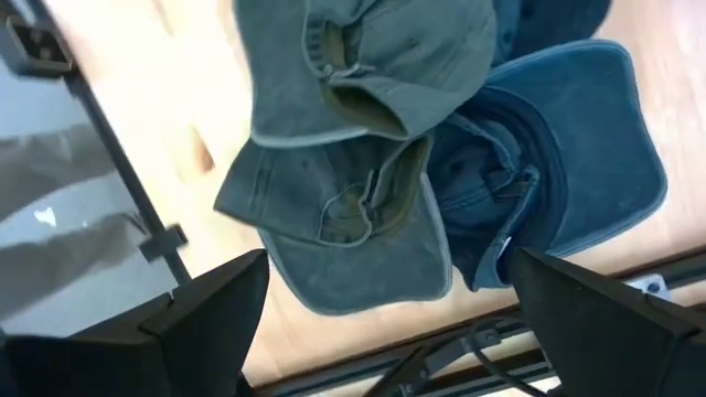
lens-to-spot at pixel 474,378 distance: 36.6cm
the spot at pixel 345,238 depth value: 34.5cm
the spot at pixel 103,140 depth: 38.3cm
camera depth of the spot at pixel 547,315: 8.9cm
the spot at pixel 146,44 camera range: 36.1cm
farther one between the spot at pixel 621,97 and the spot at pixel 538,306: the spot at pixel 621,97
